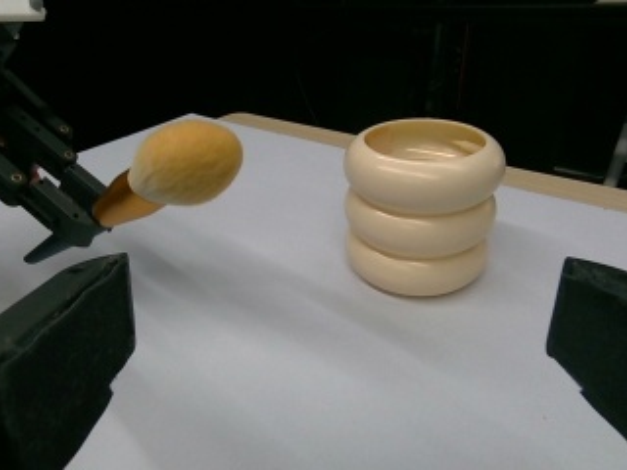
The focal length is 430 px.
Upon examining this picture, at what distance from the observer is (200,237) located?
38.0 centimetres

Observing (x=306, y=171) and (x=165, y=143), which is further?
(x=306, y=171)

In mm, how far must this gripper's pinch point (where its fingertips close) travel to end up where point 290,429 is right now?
141

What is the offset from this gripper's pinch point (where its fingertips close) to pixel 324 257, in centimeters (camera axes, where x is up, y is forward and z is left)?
(-1.2, 23.0, -0.4)

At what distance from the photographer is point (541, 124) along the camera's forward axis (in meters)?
1.41

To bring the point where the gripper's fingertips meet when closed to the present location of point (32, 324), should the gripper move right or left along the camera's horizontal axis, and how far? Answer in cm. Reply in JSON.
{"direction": "left", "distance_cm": 4.2}

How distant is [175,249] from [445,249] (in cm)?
22.4

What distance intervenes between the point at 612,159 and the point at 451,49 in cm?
73.9

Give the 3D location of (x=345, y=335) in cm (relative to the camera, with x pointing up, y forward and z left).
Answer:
(-6.4, 27.1, -2.0)

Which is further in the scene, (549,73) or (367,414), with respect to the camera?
(549,73)

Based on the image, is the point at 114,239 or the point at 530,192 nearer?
the point at 114,239

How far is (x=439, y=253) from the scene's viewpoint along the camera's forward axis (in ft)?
0.88

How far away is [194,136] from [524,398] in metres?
0.21

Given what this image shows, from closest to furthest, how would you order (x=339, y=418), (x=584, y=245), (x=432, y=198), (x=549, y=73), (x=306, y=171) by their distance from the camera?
(x=339, y=418) < (x=432, y=198) < (x=584, y=245) < (x=306, y=171) < (x=549, y=73)

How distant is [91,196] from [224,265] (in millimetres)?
120

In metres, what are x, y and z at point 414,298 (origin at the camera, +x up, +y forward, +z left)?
(-0.044, 0.297, -0.069)

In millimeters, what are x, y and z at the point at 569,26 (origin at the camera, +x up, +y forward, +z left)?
(444, 919, -543)

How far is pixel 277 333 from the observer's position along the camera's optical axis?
27.5 centimetres

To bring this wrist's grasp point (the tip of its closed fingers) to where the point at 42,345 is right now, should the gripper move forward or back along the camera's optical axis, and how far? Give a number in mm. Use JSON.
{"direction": "back", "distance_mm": 58}

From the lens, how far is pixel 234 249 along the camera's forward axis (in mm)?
360

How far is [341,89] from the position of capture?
1541mm

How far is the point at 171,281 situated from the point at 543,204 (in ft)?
1.10

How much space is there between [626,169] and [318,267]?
1.60 metres

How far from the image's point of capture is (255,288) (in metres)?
0.32

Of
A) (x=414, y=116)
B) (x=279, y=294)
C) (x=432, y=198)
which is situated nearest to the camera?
(x=432, y=198)

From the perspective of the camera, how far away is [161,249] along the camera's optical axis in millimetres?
367

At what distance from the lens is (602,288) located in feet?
0.24
